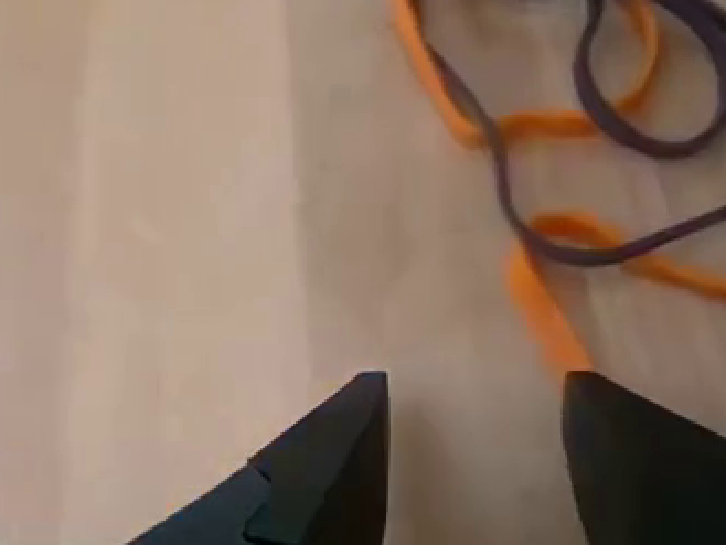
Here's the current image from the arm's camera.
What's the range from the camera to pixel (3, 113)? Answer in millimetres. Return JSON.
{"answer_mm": 161}

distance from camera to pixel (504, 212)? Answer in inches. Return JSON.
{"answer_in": 4.8}

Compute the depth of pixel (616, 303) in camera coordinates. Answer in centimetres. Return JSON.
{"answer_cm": 11.2}

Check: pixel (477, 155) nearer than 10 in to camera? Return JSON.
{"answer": true}

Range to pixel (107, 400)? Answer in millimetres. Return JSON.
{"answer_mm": 130}

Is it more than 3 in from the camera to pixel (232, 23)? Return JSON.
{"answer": true}

